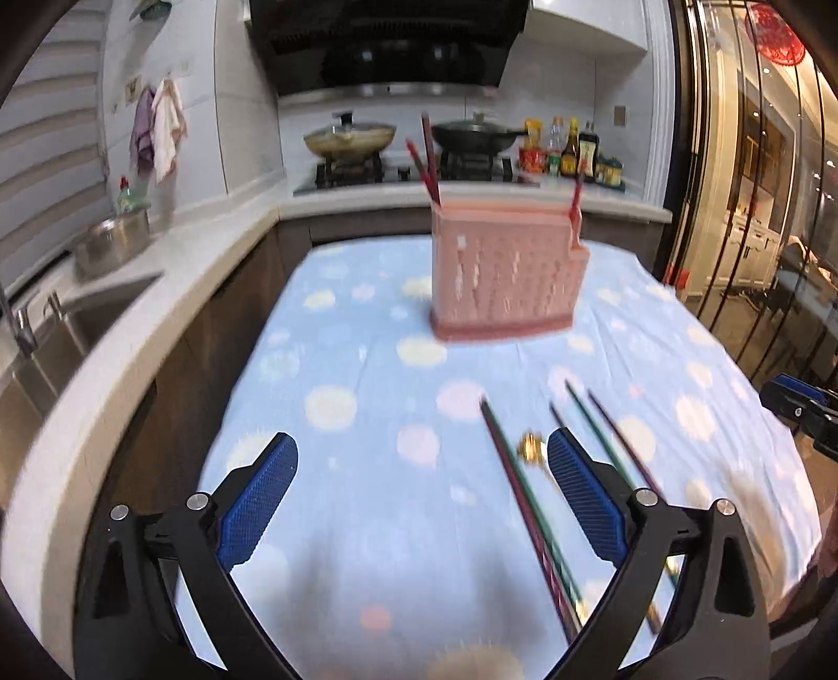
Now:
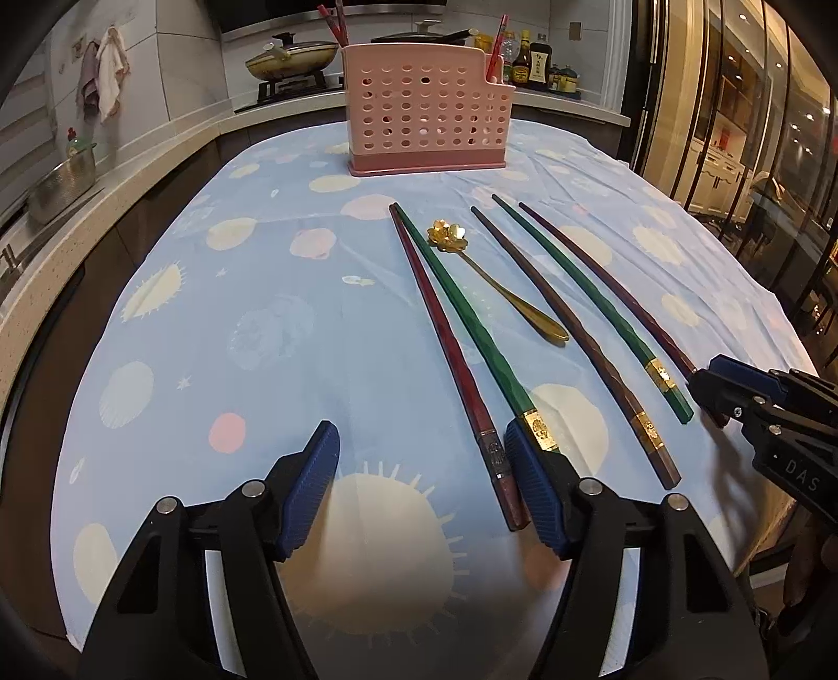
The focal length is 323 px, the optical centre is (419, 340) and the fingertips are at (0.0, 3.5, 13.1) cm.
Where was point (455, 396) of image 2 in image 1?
[548, 601]
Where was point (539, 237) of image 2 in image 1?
[602, 438]
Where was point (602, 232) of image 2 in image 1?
[651, 417]
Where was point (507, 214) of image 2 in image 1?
[578, 409]
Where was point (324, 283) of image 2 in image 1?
[435, 496]
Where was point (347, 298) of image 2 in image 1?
[457, 515]
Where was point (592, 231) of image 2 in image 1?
[644, 419]
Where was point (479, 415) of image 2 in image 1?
[564, 610]
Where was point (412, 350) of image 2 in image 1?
[511, 566]
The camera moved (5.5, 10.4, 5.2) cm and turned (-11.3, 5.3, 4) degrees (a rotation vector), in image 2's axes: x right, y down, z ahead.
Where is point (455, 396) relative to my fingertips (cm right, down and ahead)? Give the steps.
In image 1: (548, 601)
Lens distortion: too large to triangulate
Depth ~ 13.5 cm
Right of the camera = (x - centre x) * depth / focal length = (455 - 419) * 13.5 / 323 = 1.5 cm
Down from the camera = (y - centre y) * depth / focal length = (396 - 340) * 13.5 / 323 = 2.3 cm
Offset = (right, down, depth) - fingertips = (1.5, 2.3, 13.5) - (0.0, 3.5, 13.1) = (1.5, -1.2, 0.4) cm
If I closed now, would that point be between the fingertips? maybe
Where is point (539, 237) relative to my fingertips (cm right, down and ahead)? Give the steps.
In image 1: (602, 438)
Lens distortion: too large to triangulate
Depth ~ 22.2 cm
Right of the camera ~ 8.9 cm
Down from the camera ~ -7.7 cm
Offset = (right, down, depth) - fingertips = (8.9, -7.7, 22.2) - (0.0, 3.5, 13.1) = (8.9, -11.2, 9.1) cm
If I closed now, would that point be between the fingertips? no
